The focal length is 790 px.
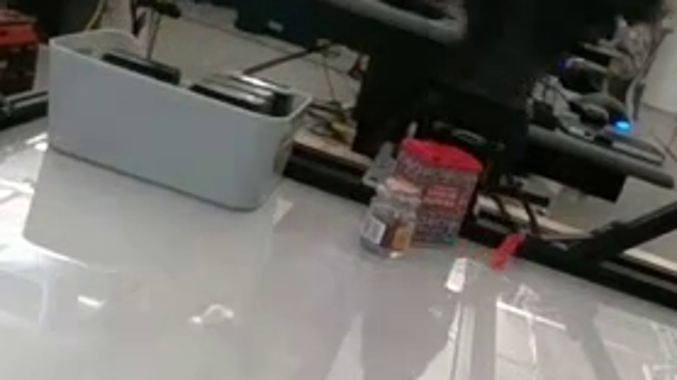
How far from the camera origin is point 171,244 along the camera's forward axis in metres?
0.531

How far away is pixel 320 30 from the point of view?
1023 millimetres

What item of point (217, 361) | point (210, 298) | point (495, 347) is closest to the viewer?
point (217, 361)

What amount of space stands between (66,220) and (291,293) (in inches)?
5.92

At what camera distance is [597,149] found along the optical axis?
3.394ft

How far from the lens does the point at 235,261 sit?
536 millimetres

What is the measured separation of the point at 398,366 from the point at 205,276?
0.135m

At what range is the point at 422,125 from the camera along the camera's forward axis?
729 millimetres

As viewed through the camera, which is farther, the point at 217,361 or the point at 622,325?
the point at 622,325

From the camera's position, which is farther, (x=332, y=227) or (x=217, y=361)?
(x=332, y=227)

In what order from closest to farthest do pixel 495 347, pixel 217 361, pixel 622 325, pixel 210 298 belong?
pixel 217 361 < pixel 210 298 < pixel 495 347 < pixel 622 325

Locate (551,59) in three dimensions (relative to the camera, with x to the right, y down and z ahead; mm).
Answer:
(122, -73, 452)

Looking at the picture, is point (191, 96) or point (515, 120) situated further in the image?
point (515, 120)

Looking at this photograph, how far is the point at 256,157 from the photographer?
600 millimetres

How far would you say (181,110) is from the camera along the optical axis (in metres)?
0.587

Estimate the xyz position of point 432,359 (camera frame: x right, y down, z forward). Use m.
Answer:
(0.060, 0.107, 0.488)

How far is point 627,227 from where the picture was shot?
2.409 ft

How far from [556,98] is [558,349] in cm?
75.8

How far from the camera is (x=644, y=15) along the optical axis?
17.09 inches

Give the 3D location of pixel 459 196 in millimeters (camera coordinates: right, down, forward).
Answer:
(104, 6, 675)

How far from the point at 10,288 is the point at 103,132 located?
198 millimetres

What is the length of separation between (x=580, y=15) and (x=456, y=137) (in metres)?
0.292

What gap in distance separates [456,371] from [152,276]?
0.639ft
